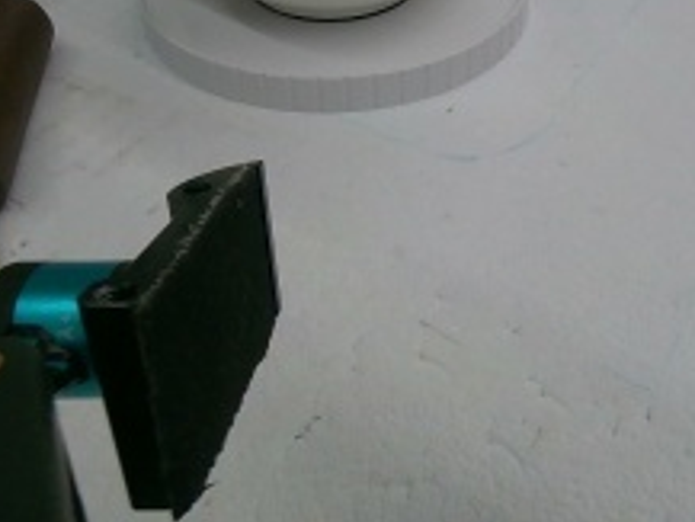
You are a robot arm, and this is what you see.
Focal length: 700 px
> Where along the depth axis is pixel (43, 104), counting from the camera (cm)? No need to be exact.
28 centimeters
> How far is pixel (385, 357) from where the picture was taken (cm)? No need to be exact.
19 centimeters
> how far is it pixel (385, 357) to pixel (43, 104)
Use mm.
171 millimeters
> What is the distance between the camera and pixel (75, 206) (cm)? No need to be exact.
24 centimeters
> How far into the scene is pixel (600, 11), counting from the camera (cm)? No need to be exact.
30 centimeters
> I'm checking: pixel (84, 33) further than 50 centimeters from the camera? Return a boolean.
False
